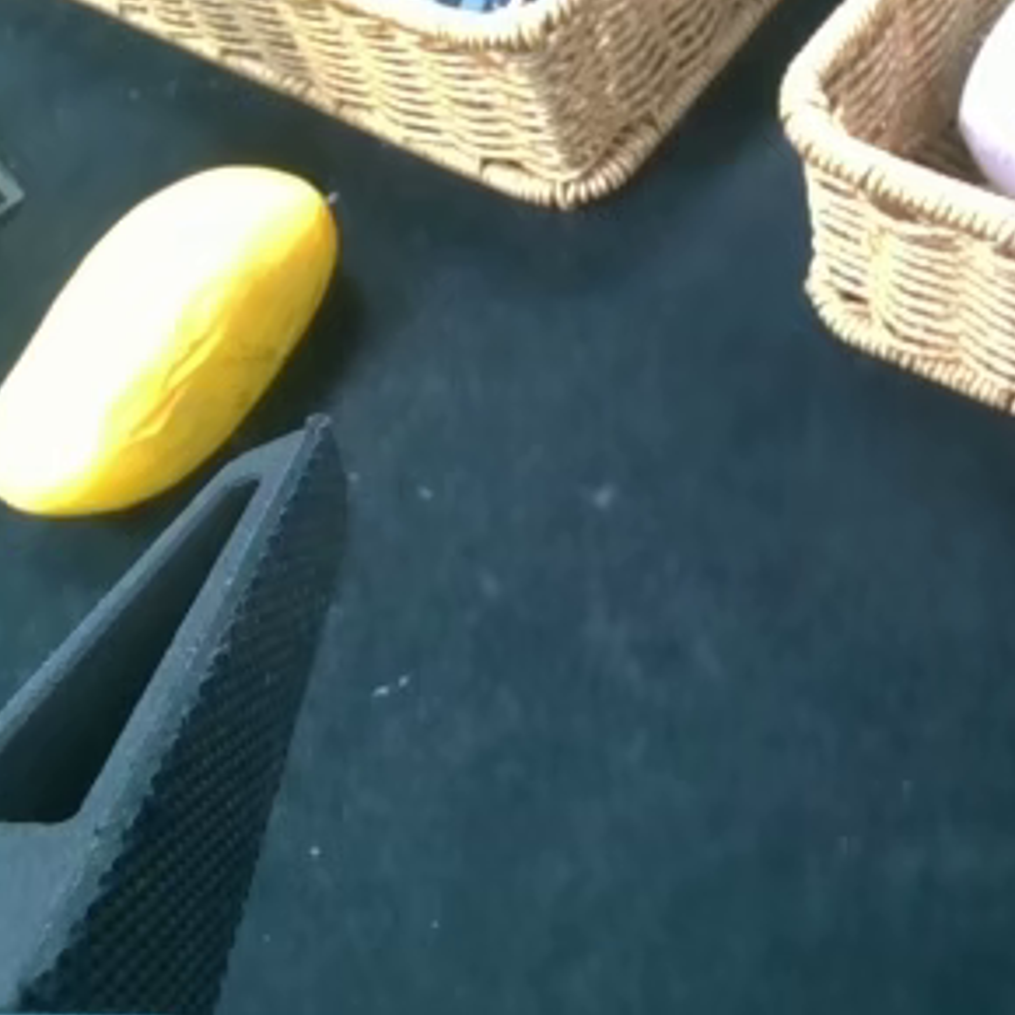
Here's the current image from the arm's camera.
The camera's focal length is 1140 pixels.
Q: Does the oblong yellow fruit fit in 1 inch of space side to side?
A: No.
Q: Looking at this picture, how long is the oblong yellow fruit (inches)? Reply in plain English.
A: 4.6 inches, roughly.
